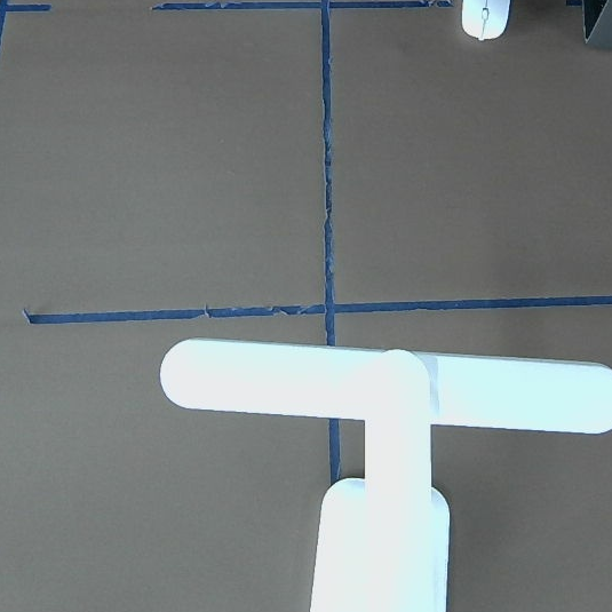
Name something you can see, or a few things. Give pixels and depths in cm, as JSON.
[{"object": "white computer mouse", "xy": [485, 14], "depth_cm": 97.2}, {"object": "white desk lamp", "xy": [383, 538], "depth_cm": 42.5}]
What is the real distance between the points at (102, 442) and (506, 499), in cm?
39.8
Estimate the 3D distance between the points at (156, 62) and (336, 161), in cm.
25.7
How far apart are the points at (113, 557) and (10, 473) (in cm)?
13.0
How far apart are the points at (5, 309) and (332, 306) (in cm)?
33.8
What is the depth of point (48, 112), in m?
0.919
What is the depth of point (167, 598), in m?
0.721
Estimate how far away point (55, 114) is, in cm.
91.8
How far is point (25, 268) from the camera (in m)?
0.841
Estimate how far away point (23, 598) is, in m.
0.714
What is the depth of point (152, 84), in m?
0.937
